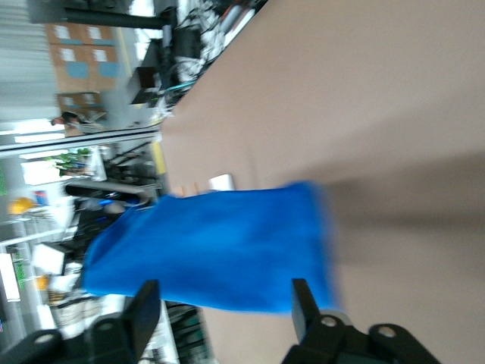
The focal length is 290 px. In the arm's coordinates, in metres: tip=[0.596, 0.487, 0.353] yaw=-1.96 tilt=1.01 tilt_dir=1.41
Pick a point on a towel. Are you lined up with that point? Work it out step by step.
Towel: at (220, 250)
Spot straight below the gripper: (484, 180)
Gap right in the picture ≈ -0.103 m
Gap up in the picture ≈ -0.042 m
Picture right, in the arm's axes = (cos(yaw), sin(yaw)) = (cos(-1.96), sin(-1.96)) = (-0.379, -0.925)
Picture up, in the arm's axes = (-sin(yaw), cos(yaw)) = (0.925, -0.379)
Move = gap right × picture right + gap up × picture up = -0.103 × (-0.379, -0.925) + (-0.042) × (0.925, -0.379) = (0.000, 0.111) m
Target = tip + move = (0.596, 0.487) + (0.000, 0.111) = (0.596, 0.598) m
Length of the move = √(0.000² + 0.111²) = 0.111 m
Lined up (within 0.02 m)? 0.111 ≥ 0.02, so no
